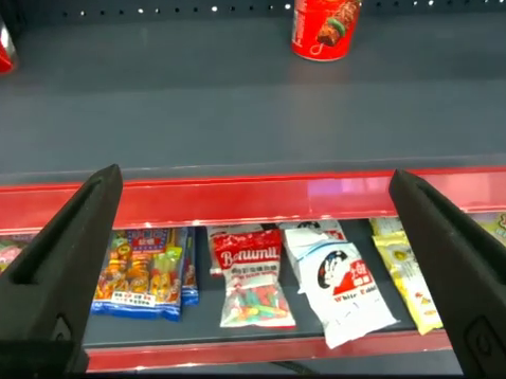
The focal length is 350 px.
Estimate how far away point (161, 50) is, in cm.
39.7
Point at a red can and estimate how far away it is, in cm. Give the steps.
Position in the image: (325, 15)
Edges: (293, 29), (354, 29)
Apparent span = 354 - 293 = 61 px
Actual span ≈ 6.1 cm
Depth = focal length × actual span / apparent span = 350 × 6.1 / 61 = 35.0 cm
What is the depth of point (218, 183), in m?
0.260
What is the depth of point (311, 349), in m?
0.553
